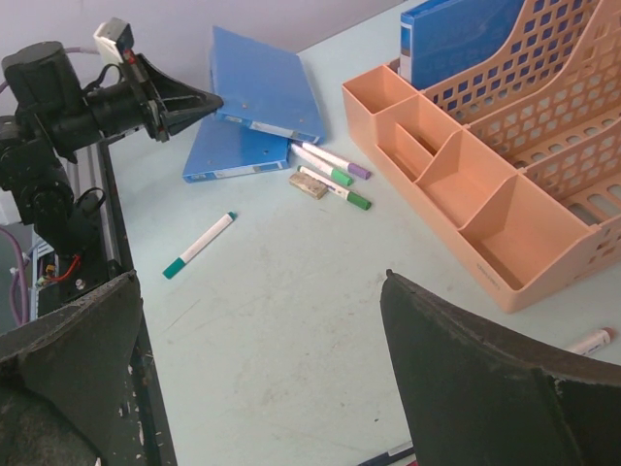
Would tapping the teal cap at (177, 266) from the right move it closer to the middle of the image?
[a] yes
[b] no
b
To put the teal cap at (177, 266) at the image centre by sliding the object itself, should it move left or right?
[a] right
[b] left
a
